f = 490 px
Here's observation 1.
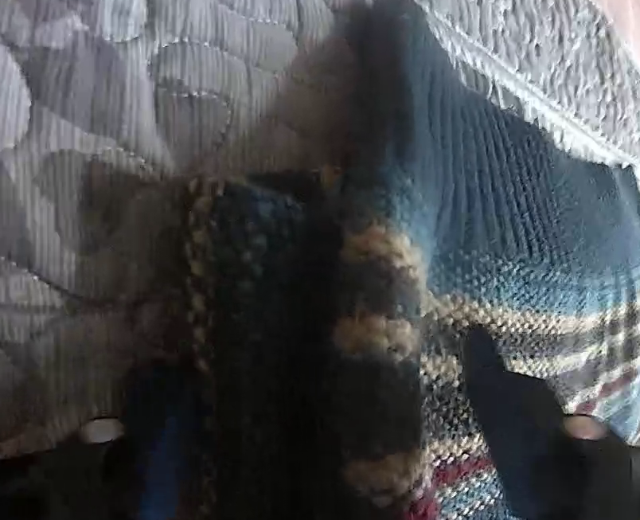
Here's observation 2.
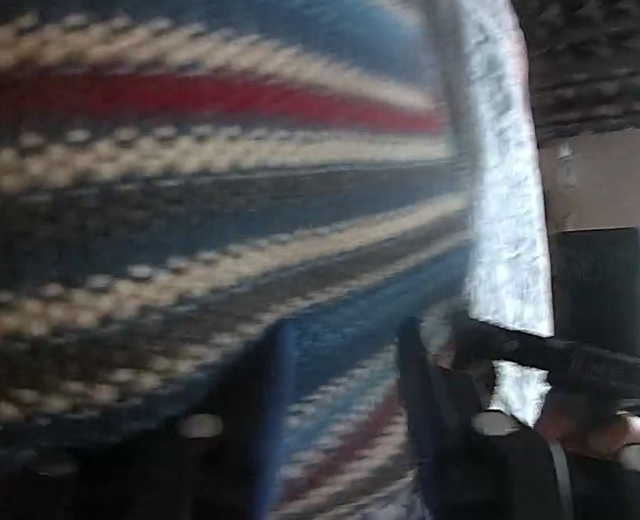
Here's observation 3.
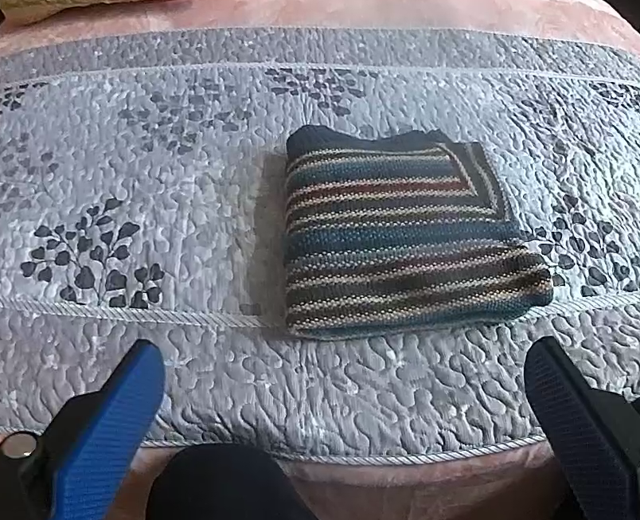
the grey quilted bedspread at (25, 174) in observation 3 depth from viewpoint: 23.6 inches
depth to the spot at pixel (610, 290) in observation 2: 10.3 inches
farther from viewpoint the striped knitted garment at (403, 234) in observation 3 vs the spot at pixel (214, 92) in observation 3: The spot at pixel (214, 92) in observation 3
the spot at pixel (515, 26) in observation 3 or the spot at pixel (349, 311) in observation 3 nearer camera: The spot at pixel (349, 311) in observation 3
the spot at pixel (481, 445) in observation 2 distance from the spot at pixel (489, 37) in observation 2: 19.6 inches
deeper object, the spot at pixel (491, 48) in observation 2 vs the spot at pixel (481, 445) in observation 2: The spot at pixel (491, 48) in observation 2
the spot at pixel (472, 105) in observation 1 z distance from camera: 6.8 inches
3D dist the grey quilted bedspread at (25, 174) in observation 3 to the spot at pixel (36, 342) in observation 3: 11.2 inches
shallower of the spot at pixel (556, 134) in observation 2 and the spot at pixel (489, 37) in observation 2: The spot at pixel (489, 37) in observation 2
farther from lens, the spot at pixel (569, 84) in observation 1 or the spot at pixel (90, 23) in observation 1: The spot at pixel (569, 84) in observation 1
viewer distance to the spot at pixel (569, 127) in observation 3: 26.7 inches
